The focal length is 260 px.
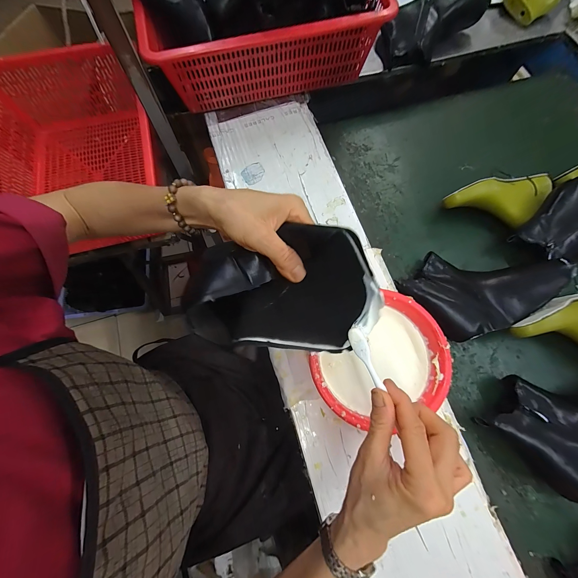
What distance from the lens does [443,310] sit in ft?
1.426

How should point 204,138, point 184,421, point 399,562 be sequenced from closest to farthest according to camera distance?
point 184,421 < point 399,562 < point 204,138

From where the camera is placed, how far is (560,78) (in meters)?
0.693

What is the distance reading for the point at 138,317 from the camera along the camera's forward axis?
1189 millimetres

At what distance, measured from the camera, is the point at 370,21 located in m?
0.474

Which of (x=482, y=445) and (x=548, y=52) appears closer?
(x=482, y=445)

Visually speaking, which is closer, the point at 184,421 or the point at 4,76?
the point at 184,421

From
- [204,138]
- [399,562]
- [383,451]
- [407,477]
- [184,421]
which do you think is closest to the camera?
[407,477]

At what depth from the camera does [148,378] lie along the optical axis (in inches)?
11.38

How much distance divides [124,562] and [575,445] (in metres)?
0.546

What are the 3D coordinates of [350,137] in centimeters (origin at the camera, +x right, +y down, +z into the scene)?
(14.9, -36.5, 61.5)

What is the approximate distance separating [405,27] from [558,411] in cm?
86.0

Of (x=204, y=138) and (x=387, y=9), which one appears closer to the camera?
(x=387, y=9)

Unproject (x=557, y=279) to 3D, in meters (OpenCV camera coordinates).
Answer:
(0.440, -0.015, 0.418)

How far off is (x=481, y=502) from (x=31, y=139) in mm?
1201

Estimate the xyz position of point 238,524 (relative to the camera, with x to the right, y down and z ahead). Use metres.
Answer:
(-0.077, 0.362, 0.392)

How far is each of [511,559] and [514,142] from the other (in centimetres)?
82.5

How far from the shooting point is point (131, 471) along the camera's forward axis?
20.8cm

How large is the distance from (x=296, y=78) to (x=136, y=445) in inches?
27.66

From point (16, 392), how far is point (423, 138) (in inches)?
31.88

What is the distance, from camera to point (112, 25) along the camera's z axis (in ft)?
1.318

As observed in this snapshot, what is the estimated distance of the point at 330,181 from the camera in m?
0.526

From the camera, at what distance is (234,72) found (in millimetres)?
512
